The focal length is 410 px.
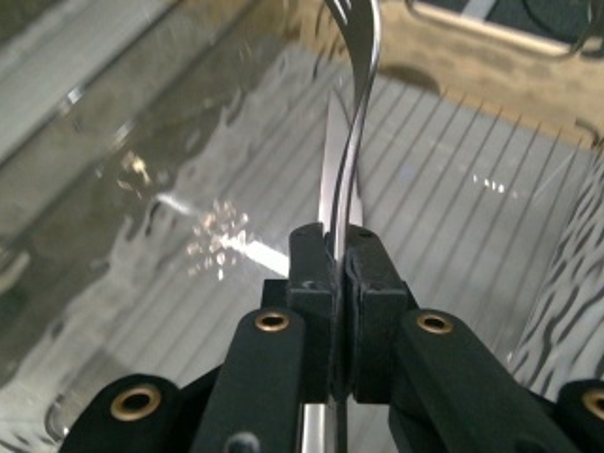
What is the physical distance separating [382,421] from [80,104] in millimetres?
160

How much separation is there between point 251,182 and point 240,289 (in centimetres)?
5.7

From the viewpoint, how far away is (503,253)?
18.8 cm

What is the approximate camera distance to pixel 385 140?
21.8 centimetres

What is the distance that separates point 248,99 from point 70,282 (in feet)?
0.432

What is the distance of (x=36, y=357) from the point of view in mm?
173

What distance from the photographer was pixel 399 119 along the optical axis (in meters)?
0.224

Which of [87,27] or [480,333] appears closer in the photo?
[480,333]

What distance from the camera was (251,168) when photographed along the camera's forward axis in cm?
21.2

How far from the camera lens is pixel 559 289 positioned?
0.530 ft

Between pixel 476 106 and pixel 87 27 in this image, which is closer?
pixel 476 106

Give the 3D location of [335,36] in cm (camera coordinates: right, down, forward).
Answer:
(1.9, -11.1, 24.0)

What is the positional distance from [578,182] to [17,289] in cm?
25.4

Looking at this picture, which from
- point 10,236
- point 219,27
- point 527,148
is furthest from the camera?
point 527,148

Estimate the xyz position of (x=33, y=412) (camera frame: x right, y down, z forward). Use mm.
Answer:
(-110, 76, 163)

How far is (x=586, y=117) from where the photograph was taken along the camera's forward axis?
21.0 cm

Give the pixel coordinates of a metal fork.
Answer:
[359,114]

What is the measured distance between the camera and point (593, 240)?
156mm
